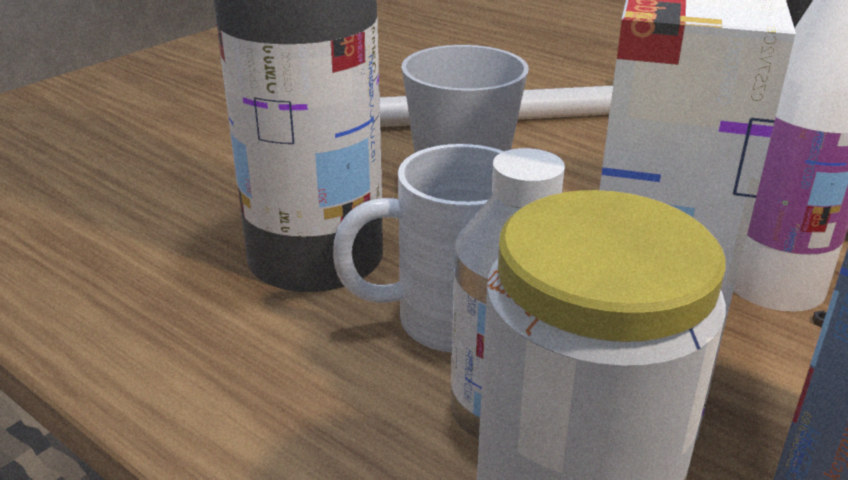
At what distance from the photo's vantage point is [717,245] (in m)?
0.28

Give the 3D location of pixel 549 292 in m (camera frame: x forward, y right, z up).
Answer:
(0.264, 0.039, -0.016)

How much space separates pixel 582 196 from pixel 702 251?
0.166 feet

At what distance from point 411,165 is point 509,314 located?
0.628ft

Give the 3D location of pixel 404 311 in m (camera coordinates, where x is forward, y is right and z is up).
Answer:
(0.475, -0.011, -0.040)

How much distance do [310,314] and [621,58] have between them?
0.818 feet

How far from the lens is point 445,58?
60.8 centimetres

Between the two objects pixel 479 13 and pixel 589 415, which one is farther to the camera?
pixel 479 13

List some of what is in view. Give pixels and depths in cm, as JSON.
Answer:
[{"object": "jar", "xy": [598, 340], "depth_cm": 26.6}]

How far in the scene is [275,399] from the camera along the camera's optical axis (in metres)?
0.43

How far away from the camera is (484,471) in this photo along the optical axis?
0.33 metres

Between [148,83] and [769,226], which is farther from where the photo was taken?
[148,83]

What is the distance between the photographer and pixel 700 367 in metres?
0.28

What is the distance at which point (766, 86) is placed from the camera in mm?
314

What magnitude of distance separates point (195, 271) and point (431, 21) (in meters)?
0.53

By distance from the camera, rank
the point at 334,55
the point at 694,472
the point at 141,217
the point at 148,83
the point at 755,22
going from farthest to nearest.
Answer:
the point at 148,83, the point at 141,217, the point at 334,55, the point at 694,472, the point at 755,22

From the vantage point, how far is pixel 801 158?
0.45 m

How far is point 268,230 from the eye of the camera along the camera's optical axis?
496mm
